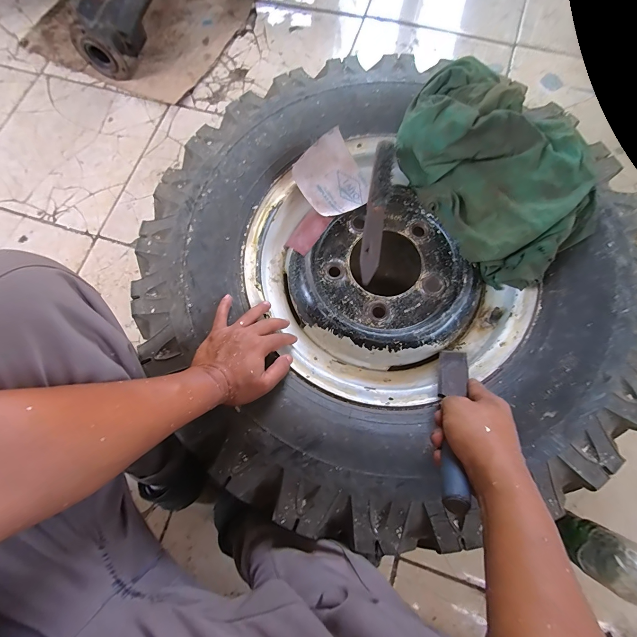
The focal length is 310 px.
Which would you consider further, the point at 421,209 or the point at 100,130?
the point at 100,130

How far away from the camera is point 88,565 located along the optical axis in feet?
0.806

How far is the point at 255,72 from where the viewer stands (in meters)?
0.824

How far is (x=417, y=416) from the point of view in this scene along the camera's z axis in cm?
41.1

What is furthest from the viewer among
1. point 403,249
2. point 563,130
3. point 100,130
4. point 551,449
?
point 100,130

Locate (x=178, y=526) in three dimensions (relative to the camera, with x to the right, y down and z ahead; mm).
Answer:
(-254, 377, 565)

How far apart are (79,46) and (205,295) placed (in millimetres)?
831

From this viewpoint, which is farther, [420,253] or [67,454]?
[420,253]

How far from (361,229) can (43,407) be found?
1.482 ft

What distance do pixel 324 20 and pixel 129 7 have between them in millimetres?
497

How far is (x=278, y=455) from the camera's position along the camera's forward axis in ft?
1.269

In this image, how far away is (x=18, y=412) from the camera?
193 mm

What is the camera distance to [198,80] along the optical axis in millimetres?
805

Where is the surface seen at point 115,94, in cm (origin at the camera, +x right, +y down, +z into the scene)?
(-53.8, -59.3, 82.5)

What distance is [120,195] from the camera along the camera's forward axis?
741 millimetres

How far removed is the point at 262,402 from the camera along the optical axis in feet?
1.342

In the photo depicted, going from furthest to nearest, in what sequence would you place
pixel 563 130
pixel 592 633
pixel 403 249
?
pixel 403 249, pixel 563 130, pixel 592 633

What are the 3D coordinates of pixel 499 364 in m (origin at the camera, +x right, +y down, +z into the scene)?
(0.252, 0.064, 0.434)

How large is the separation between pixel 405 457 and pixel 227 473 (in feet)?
0.735

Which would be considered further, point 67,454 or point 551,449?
point 551,449

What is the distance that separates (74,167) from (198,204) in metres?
0.547

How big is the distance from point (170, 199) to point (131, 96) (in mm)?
572

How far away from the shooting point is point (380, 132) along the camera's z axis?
0.532 meters
